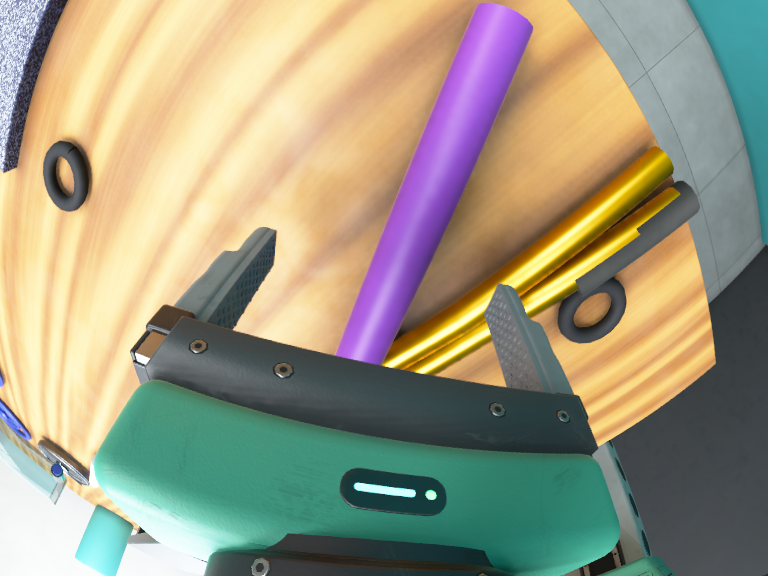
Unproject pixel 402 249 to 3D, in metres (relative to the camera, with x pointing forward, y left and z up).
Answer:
(0.152, -0.008, 0.017)

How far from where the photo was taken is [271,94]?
14.8 centimetres

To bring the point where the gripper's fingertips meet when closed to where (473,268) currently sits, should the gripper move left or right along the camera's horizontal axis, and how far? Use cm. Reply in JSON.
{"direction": "right", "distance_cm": 5.2}

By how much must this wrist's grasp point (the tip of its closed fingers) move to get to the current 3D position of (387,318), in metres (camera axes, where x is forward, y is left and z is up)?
(0.004, -0.001, -0.022)

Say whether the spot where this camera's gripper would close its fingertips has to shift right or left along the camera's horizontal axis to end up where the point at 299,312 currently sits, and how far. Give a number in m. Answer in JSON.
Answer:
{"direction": "left", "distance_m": 0.057}

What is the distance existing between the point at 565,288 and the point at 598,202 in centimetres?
5.3

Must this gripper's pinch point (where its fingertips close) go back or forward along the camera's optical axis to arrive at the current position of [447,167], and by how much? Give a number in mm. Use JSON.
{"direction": "back", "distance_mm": 31}

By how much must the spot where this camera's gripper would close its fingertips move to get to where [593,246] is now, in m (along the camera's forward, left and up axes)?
(0.007, -0.121, 0.017)

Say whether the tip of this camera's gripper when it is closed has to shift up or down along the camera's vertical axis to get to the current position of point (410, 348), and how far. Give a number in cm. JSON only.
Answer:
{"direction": "down", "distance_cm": 4.5}

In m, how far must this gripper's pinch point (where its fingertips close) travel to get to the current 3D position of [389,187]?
0.047

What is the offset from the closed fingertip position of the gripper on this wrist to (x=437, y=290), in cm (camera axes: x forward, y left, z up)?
(4.2, -3.2, -0.9)

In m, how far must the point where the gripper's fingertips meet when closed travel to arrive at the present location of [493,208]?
0.070

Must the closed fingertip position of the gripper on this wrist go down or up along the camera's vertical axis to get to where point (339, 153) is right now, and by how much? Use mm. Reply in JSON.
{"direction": "up", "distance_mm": 62}

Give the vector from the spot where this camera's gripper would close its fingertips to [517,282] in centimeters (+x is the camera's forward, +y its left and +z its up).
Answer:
(1.4, -7.3, -0.4)

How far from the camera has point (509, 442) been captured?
0.219ft

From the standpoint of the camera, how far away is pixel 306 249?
0.641 ft

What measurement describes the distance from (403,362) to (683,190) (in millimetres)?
210

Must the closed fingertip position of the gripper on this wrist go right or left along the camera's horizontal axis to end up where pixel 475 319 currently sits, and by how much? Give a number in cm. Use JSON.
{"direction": "right", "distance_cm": 5.2}

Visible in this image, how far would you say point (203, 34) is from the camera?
0.127m

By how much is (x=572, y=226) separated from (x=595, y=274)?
0.033 metres
